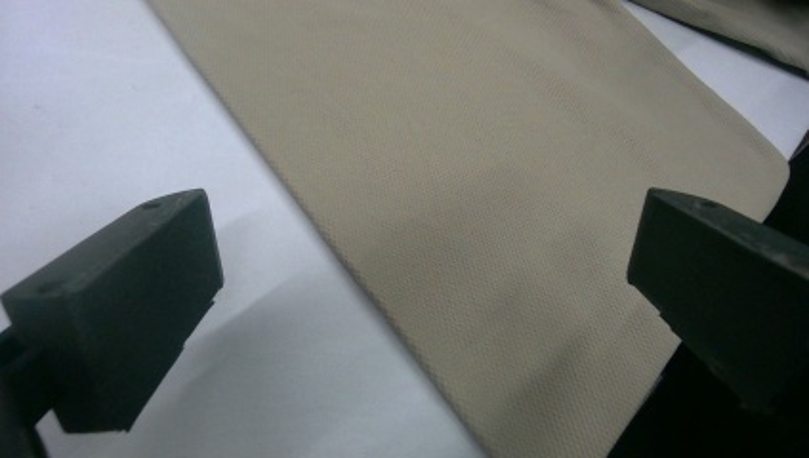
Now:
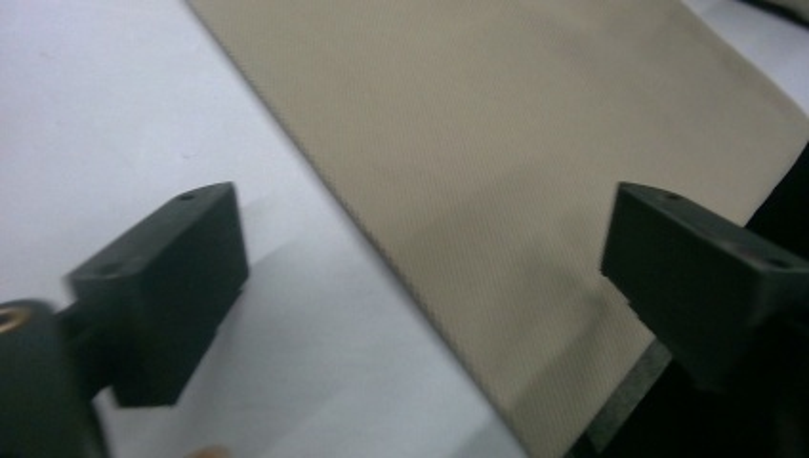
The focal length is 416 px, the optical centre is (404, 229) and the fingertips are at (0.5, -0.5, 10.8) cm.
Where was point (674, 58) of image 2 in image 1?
[652, 94]
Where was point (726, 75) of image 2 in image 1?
[702, 112]
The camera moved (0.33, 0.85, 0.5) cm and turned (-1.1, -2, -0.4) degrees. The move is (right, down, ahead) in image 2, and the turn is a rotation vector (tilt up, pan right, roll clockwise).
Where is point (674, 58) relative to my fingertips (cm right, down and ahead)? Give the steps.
In image 1: (652, 94)
Lens distortion: small
Corrected for the turn = (652, 94) rotated by (1.1, 2, 0.4) degrees = (675, 84)
Parallax in y = 84 - 58 = 26 px
Pixels from centre = 84 - 229 = -145 px
Depth = (focal length * move down - pixels from centre * move ahead) / parallax = (416 * 0.85 - (-145) * 0.5) / 26 = (353.6 - (-72.5)) / 26 = 426.1 / 26 = 16.4 cm
Right of the camera ~ 10.8 cm
Down from the camera ~ -6.8 cm
From the fingertips = (right, down, depth) - fingertips = (10.8, -6.8, 16.4) - (0.5, -0.5, 10.8) = (10.3, -6.3, 5.6) cm
Between the fingers? no
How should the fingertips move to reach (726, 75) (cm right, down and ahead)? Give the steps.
In image 1: (702, 112)
Lens distortion: small
Corrected for the turn = (702, 112) rotated by (1.1, 2, 0.4) degrees = (727, 102)
Parallax in y = 102 - 75 = 27 px
Pixels from centre = 102 - 229 = -127 px
Depth = (focal length * move down - pixels from centre * move ahead) / parallax = (416 * 0.85 - (-127) * 0.5) / 27 = (353.6 - (-63.5)) / 27 = 417.1 / 27 = 15.4 cm
Right of the camera = (x - centre x) * depth / focal length = (726 - 404) * 15.4 / 416 = 11.9 cm
Down from the camera = (y - centre y) * depth / focal length = (75 - 229) * 15.4 / 416 = -5.7 cm
From the fingertips = (right, down, depth) - fingertips = (11.9, -5.7, 15.4) - (0.5, -0.5, 10.8) = (11.4, -5.2, 4.6) cm
Between the fingers? no
